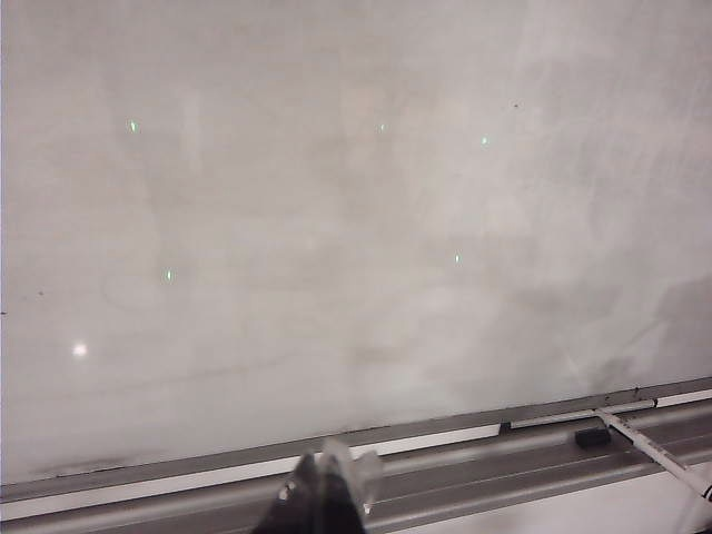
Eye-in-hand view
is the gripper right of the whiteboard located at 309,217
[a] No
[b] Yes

[b]

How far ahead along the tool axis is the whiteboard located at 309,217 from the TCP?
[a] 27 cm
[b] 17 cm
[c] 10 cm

[b]

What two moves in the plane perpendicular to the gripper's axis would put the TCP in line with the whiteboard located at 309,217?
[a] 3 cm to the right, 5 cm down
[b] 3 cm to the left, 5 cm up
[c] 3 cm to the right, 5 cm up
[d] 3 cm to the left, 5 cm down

[b]

